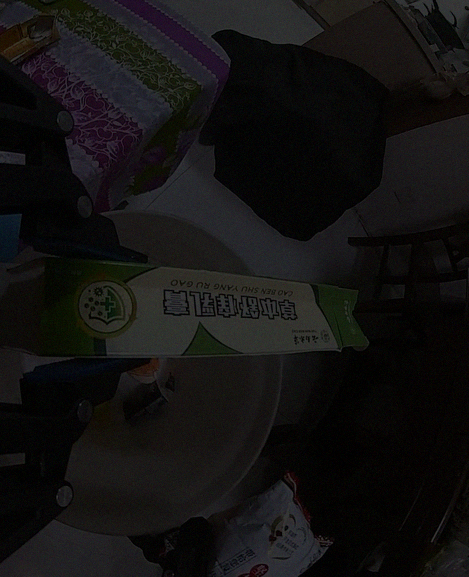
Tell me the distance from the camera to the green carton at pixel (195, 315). 10.5 centimetres.
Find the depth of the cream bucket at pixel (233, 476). 21.3 centimetres.
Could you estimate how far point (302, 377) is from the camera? 111.3 centimetres.
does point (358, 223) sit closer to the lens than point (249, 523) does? Nope.
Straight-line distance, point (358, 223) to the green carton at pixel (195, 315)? 160.7 centimetres.
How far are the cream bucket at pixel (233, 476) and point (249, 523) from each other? 13.3 centimetres.
